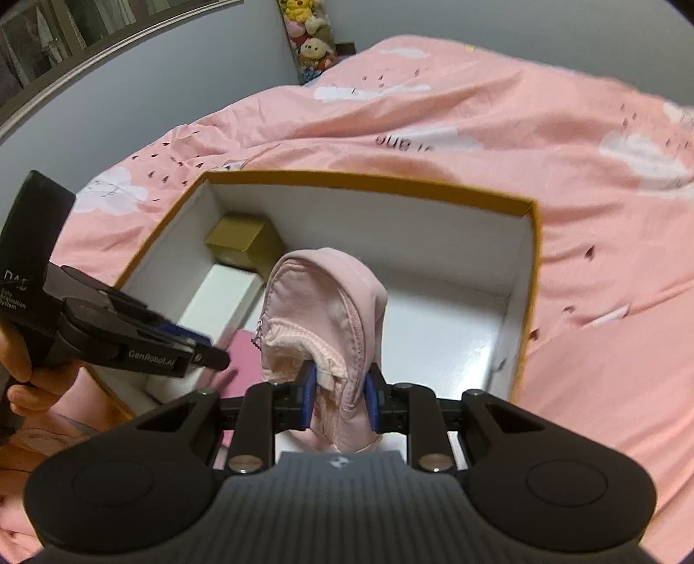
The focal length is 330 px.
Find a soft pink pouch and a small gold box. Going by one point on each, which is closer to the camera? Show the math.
Soft pink pouch: at (324, 308), depth: about 14.2 cm
Small gold box: at (242, 241), depth: about 29.4 cm
Depths: 14.2 < 29.4
Answer: soft pink pouch
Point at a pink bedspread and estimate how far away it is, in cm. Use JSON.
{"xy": [603, 153], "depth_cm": 30.0}
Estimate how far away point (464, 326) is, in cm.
25.7
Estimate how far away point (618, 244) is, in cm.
24.5
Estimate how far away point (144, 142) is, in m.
1.104
